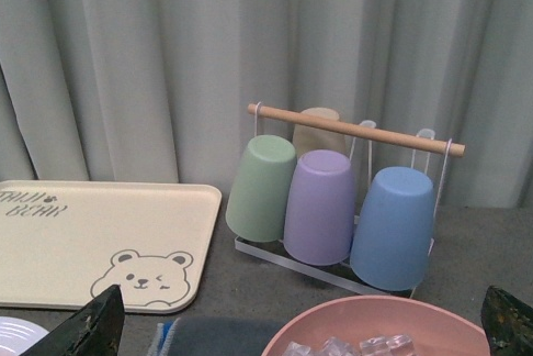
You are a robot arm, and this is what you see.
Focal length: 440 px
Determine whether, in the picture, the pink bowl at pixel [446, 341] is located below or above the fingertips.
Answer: Below
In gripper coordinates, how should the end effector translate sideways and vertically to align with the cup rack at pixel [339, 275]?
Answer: 0.089 meters right / 0.276 meters down
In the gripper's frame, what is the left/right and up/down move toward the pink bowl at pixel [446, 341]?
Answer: 0.142 meters right / 0.202 meters down
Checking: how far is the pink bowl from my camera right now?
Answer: Roughly 0.346 meters
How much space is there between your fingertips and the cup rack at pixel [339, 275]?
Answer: Roughly 0.445 meters
